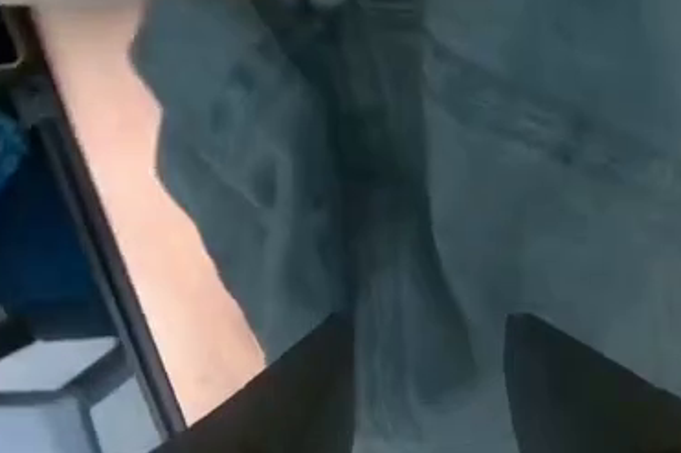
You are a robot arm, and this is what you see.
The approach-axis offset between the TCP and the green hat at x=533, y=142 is 5.9 cm.
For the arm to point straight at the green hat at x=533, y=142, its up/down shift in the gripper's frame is 2.4 cm up.
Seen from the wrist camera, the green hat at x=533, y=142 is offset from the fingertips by 3.0 cm right.
